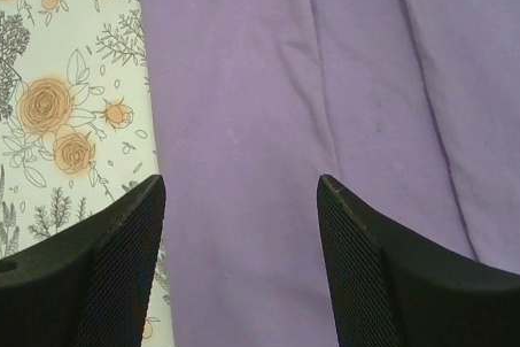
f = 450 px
Input: is the gripper right of the purple cloth seen at (359, 18)
Output: nope
Input: Say whether the bare floral cloth seen at (9, 36) is less than 40cm from the pincer tips.
Output: yep
Input: Quick check: fingertips to the purple cloth seen at (359, 18), along the approach axis, how far?
Output: 15.0cm
